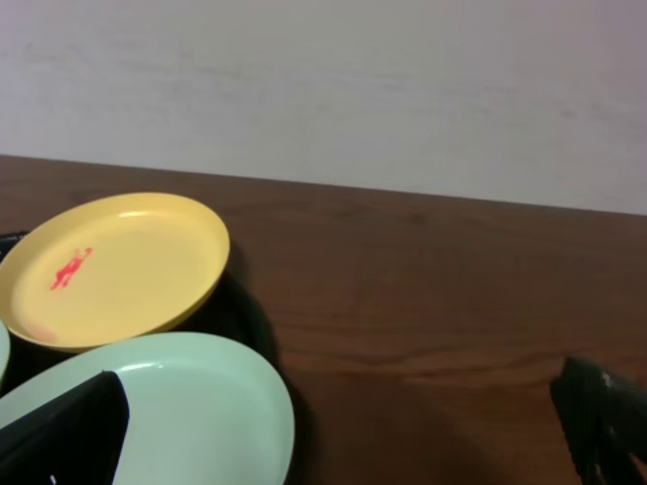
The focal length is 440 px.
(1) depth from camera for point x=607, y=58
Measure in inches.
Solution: ~20.3 in
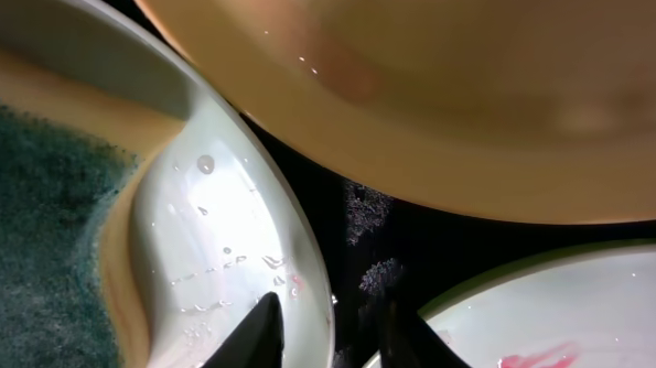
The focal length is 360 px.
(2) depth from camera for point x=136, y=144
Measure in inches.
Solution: ~2.9 in
